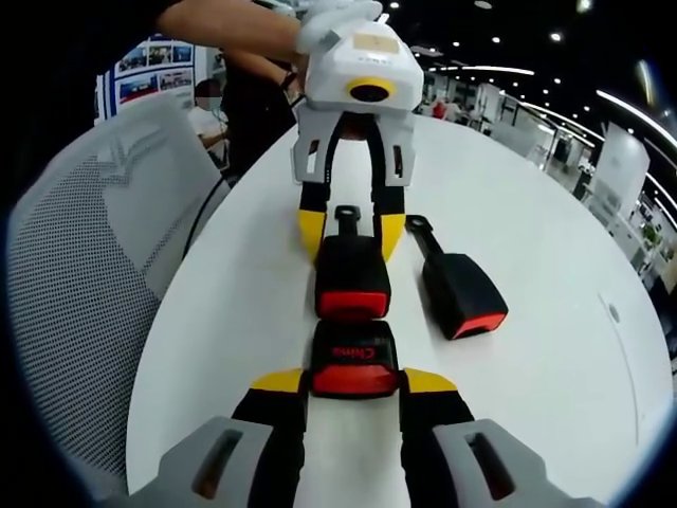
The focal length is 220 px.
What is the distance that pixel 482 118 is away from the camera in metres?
3.884

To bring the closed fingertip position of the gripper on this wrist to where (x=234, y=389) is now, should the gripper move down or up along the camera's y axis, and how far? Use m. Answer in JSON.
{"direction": "down", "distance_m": 0.022}

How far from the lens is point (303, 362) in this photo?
13.7 cm

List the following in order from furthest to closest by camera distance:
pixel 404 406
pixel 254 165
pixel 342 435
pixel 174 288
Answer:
pixel 254 165 → pixel 174 288 → pixel 342 435 → pixel 404 406

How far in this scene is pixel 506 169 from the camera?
0.541 meters

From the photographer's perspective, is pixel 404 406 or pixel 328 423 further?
pixel 328 423

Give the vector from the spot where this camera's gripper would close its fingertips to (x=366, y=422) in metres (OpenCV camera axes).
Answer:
(0.008, 0.035, -0.015)

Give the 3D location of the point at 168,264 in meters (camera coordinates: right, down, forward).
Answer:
(-0.200, 0.001, 0.193)

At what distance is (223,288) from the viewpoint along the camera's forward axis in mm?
174

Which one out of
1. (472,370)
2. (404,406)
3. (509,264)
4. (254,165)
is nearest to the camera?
(404,406)

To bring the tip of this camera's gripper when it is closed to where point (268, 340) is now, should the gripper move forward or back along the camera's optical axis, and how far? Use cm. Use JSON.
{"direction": "forward", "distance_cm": 2.0}

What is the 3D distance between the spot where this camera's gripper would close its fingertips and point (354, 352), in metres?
0.021

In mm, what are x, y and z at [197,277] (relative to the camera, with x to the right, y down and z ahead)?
(-143, 14, 179)

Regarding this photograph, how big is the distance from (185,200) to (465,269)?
0.319m

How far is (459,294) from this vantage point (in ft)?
0.484

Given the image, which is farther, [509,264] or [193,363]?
[509,264]

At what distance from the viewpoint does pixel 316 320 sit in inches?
6.35

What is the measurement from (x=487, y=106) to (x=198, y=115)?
615.3cm

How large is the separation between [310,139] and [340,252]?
92mm

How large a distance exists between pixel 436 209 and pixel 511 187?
325 millimetres

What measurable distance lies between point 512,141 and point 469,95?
16.573 feet

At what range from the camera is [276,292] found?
0.176 meters

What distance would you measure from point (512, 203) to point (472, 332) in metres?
0.355

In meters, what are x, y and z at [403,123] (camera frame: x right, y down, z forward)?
(0.046, -0.114, 0.155)

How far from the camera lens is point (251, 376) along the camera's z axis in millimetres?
125

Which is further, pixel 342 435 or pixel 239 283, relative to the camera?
pixel 239 283

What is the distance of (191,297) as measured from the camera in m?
0.162
